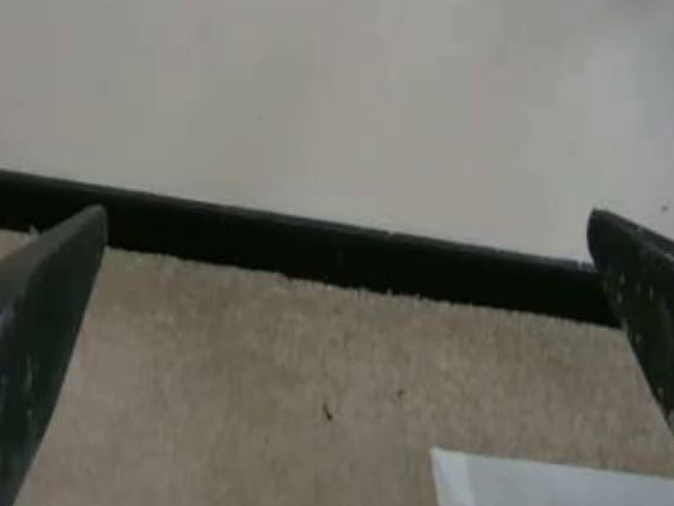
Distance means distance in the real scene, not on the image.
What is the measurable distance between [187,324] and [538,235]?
0.346 metres

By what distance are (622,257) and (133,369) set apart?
1.427ft

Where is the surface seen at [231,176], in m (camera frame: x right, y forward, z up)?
(-0.102, 0.557, 0.055)

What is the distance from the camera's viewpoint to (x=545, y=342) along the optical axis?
58.5 centimetres

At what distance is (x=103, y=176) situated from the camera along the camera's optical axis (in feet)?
1.818

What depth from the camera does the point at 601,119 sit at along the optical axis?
0.541m

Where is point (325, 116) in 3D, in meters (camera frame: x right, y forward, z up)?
(-0.011, 0.535, 0.094)

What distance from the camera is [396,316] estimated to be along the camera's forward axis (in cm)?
57.4

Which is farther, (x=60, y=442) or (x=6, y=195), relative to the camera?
(x=6, y=195)

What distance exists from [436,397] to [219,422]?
188mm

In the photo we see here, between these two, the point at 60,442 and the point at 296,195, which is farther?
the point at 296,195

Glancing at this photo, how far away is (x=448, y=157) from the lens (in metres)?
0.554

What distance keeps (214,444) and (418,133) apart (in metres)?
0.275

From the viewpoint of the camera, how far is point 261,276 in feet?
1.893

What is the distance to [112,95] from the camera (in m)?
0.522

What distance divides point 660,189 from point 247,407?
1.363 ft

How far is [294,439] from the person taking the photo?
1.520 ft

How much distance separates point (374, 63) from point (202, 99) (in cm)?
15.8

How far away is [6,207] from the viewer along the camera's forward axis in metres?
0.555

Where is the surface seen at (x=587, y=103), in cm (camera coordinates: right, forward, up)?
(22.5, 53.5, 10.1)

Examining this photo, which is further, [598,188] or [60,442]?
[598,188]
